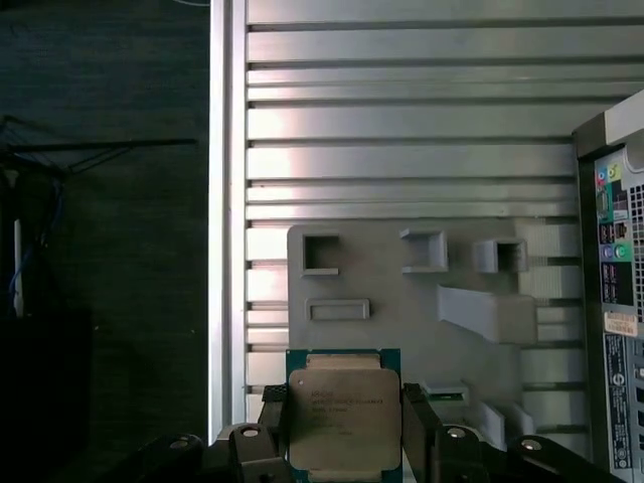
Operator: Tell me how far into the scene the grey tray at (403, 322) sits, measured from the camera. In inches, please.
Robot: 14.8 inches
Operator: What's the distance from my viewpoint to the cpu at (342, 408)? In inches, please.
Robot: 6.0 inches
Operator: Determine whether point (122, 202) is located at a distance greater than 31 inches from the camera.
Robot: yes
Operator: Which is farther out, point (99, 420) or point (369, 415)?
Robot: point (99, 420)
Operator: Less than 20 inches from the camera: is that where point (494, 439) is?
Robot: yes
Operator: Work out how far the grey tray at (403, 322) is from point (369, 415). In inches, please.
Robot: 9.1 inches
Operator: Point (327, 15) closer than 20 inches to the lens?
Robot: yes
